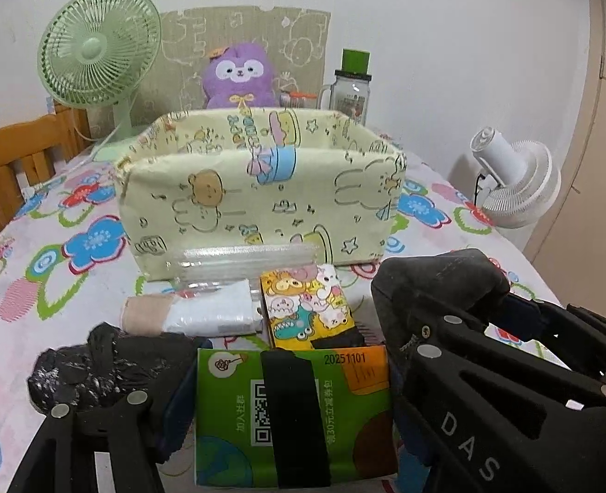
distance from camera to pixel (286, 68)? Use centimetres. No need to be exact. Leave out the unit.
Answer: 54
Q: distance between the green paper-wrapped tissue pack near (238, 420) and pixel (344, 123)? Use centimetres. No need to be exact. Leave out the unit.
Answer: 27
How far is the green paper-wrapped tissue pack near (238, 420) from where the picture was taken? Use centimetres. No need to be exact. Leave out the unit.
Answer: 8
Taking 4 cm as the threshold, is pixel (391, 371) beyond it from the camera?
Answer: Yes
Roughly how far is pixel (157, 389) from pixel (425, 187) in the actual scene? Use centimetres. No need to be exact. Leave out the unit.
Answer: 41
Find the depth of pixel (425, 187). Use centimetres. No need to be exact. Leave out the unit.
Answer: 39
Report the depth value at pixel (157, 389). Use centimetres. No need to be exact. Leave out the unit.
Answer: 7
Which one is farther, camera-wise: pixel (375, 383) or pixel (320, 126)?
Answer: pixel (320, 126)
